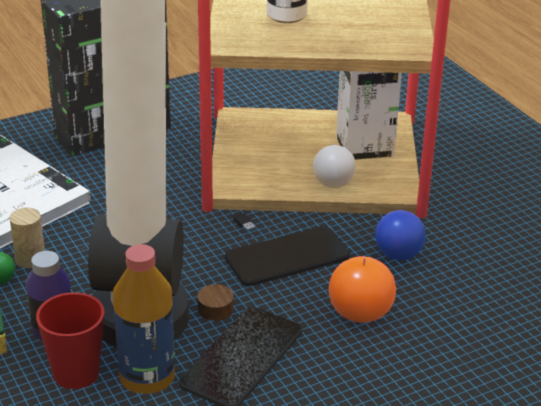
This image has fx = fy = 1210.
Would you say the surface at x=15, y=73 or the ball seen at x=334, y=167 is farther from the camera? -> surface at x=15, y=73
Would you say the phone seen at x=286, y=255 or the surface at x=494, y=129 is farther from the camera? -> surface at x=494, y=129
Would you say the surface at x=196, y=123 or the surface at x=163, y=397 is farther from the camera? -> surface at x=196, y=123
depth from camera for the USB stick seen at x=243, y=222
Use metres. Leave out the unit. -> 1.57
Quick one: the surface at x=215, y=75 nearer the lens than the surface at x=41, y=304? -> no
